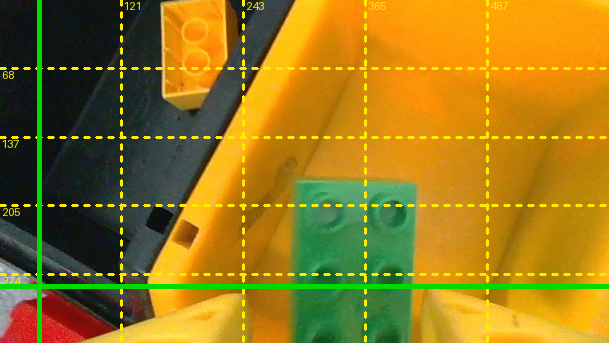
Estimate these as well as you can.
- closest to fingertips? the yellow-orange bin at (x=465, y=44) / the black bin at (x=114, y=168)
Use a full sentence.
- Measured against the yellow-orange bin at (x=465, y=44) and the black bin at (x=114, y=168), the gripper tips sit closer to the yellow-orange bin.
